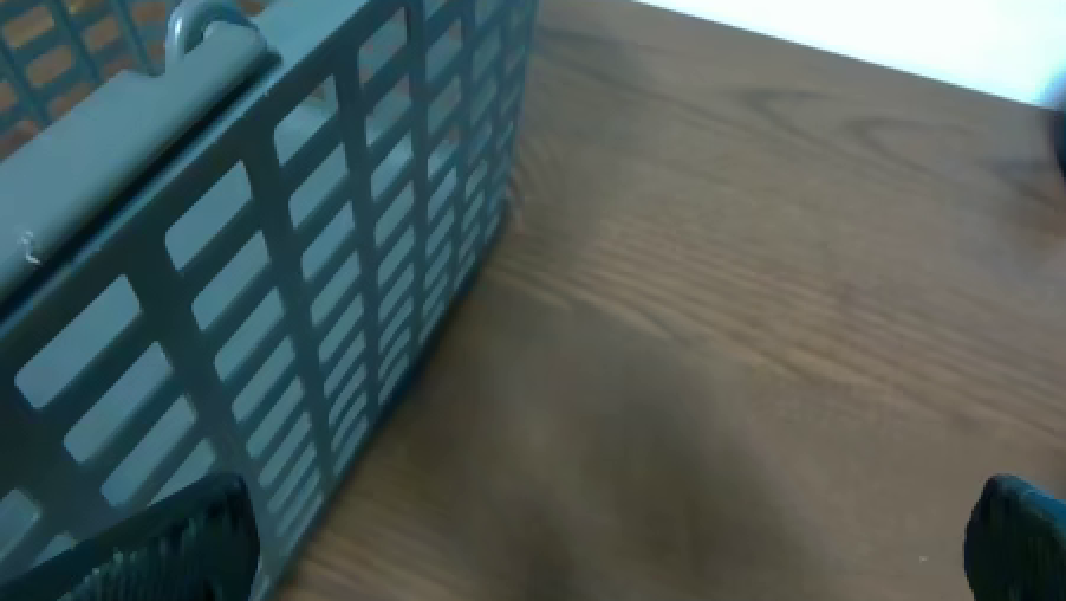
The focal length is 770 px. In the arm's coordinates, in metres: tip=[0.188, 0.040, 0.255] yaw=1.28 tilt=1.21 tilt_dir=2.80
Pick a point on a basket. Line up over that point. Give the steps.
Basket: at (145, 311)
Where the gripper would land: below the picture
Offset right in the picture ≈ -0.087 m
Offset up in the picture ≈ 0.052 m
Picture right, in the arm's axes = (cos(yaw), sin(yaw)) = (cos(1.28), sin(1.28)) = (0.287, 0.958)
Picture up, in the arm's axes = (-sin(yaw), cos(yaw)) = (-0.958, 0.287)
Move = offset right × picture right + offset up × picture up = -0.087 × (0.287, 0.958) + 0.052 × (-0.958, 0.287) = (-0.075, -0.068) m
New position = tip + move = (0.188, 0.040) + (-0.075, -0.068) = (0.113, -0.028) m
Length of the move = √((-0.075)² + (-0.068)²) = 0.101 m
Lined up before the move (within 0.02 m)? 0.101 ≥ 0.02, so no
